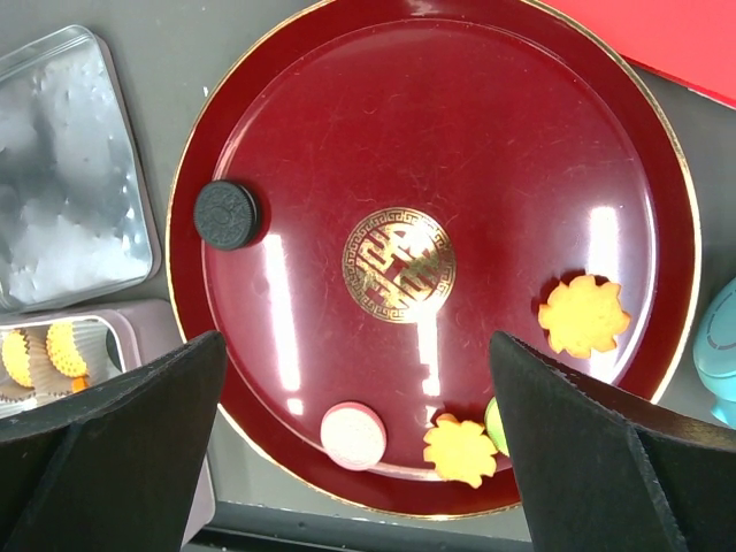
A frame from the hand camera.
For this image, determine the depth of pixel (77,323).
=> 32.0 centimetres
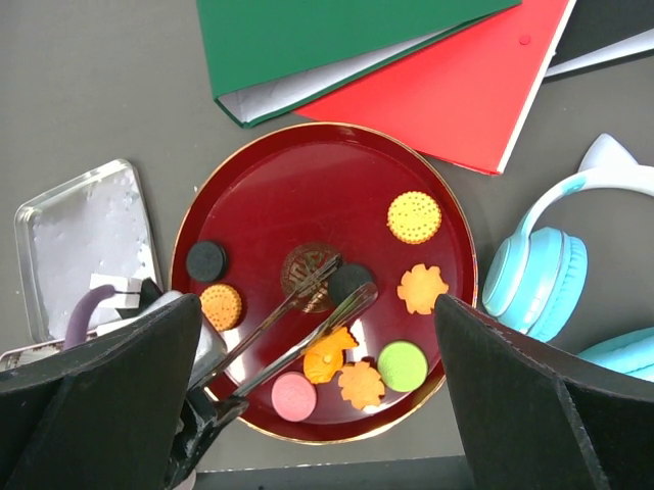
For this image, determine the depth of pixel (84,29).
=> 53.0 centimetres
